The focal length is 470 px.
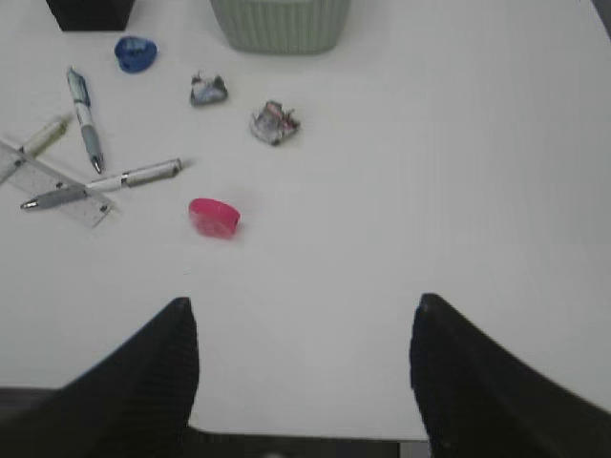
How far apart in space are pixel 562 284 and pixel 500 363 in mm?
333

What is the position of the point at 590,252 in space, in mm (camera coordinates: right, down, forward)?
(231, 33, 385)

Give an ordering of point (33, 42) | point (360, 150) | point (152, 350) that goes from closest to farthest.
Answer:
point (152, 350) < point (360, 150) < point (33, 42)

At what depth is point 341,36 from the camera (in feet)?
1.722

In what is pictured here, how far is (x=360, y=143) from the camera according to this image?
44.5cm

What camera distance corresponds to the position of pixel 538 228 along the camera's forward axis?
0.397 m

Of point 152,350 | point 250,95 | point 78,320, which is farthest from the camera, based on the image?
point 250,95

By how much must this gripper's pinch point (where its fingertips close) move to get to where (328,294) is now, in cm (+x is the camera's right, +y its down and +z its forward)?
(1.8, 4.0, 24.9)

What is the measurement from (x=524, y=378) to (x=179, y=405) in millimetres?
69

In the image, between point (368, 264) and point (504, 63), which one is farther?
point (504, 63)

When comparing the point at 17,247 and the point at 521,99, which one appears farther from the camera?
the point at 521,99

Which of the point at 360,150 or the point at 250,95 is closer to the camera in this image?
the point at 360,150

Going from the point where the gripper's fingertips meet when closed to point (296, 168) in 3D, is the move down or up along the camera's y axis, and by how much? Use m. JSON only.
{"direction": "up", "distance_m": 0.065}

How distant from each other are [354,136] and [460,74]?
141 millimetres

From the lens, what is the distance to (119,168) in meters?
0.435

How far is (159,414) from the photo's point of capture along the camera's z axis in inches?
3.53

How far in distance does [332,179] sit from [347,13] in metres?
0.194

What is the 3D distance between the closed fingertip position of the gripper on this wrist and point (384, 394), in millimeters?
244

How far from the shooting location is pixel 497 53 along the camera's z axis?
50.5 cm

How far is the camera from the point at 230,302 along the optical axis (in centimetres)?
36.9

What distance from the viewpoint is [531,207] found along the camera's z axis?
0.407 m

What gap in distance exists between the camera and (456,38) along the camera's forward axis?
1.705 feet

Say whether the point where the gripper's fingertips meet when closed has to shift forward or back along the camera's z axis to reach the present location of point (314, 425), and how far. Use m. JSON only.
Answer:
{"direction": "forward", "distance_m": 0.205}

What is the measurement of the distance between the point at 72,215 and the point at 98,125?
0.107 meters

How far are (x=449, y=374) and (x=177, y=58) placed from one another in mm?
489

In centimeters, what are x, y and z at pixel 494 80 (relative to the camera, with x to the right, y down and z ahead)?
(19.2, -13.5, 48.5)

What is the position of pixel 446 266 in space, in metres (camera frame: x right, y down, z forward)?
(0.113, 0.045, 0.381)
